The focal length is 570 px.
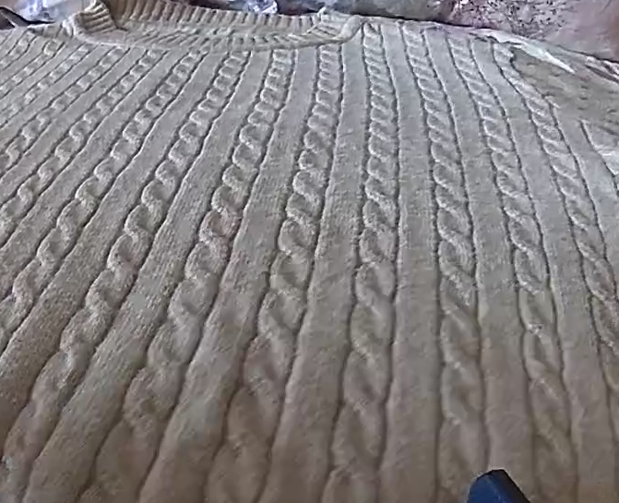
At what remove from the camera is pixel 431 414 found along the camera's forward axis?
13.1 centimetres

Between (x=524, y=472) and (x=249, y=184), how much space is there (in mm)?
141

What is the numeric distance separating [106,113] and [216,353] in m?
0.178

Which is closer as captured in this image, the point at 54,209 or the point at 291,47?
the point at 54,209

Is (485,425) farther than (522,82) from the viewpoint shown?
No

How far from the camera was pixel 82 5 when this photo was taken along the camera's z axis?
1.370 ft

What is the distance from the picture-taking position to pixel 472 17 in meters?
0.438

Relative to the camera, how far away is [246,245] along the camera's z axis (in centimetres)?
18.1

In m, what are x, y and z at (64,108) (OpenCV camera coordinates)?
(-0.129, -0.080, 0.279)

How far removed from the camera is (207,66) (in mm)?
330

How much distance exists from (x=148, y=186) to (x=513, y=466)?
0.158m

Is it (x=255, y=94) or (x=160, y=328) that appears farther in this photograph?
(x=255, y=94)

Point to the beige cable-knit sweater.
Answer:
(233, 308)

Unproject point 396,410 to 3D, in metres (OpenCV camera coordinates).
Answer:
(0.021, 0.037, 0.132)

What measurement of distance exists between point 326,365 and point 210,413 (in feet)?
0.106

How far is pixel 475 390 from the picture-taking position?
0.454 ft

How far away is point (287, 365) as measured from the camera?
5.56 inches

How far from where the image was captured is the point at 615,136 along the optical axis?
27.1 centimetres
